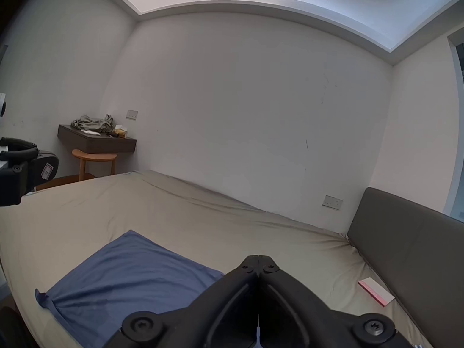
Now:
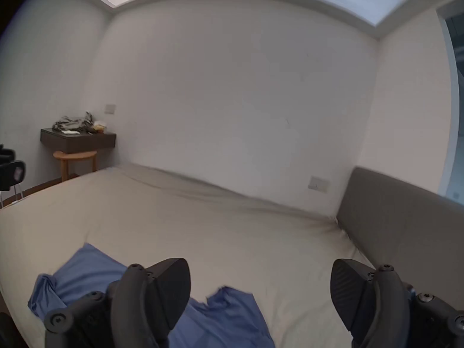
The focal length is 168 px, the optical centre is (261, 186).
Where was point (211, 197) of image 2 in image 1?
[230, 209]
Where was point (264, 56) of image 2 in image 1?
[286, 76]
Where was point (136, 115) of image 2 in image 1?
[158, 123]
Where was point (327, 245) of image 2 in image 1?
[339, 260]
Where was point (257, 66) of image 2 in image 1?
[279, 86]
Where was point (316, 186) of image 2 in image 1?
[329, 205]
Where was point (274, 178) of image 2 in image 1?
[290, 194]
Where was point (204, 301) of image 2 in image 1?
hidden
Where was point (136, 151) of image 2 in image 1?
[155, 158]
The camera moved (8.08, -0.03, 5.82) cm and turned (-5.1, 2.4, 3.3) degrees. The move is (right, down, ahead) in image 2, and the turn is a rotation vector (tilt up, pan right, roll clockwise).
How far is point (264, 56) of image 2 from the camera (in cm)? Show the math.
Match in image 1: (286, 76)
Lens distortion: too large to triangulate
Estimated depth ~ 110.4 cm
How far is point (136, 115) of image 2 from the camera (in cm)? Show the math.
Match in image 1: (158, 123)
Lens distortion: too large to triangulate
Estimated depth ~ 121.0 cm
